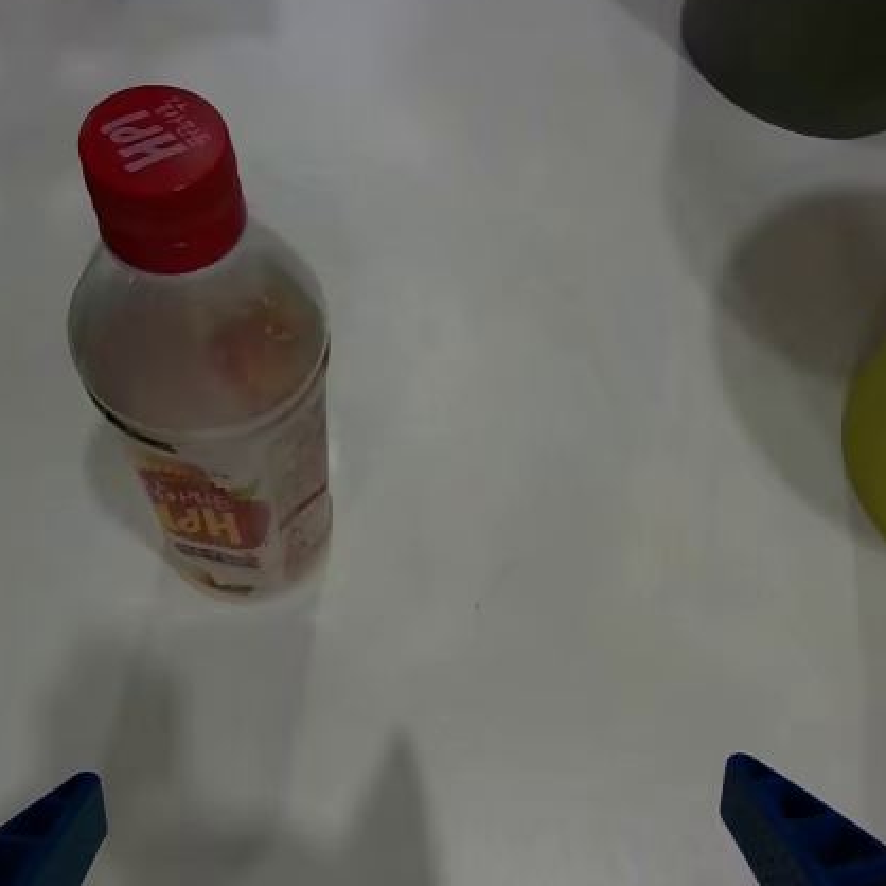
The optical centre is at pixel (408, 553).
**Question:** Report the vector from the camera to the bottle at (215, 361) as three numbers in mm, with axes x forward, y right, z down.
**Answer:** [194, -45, -45]

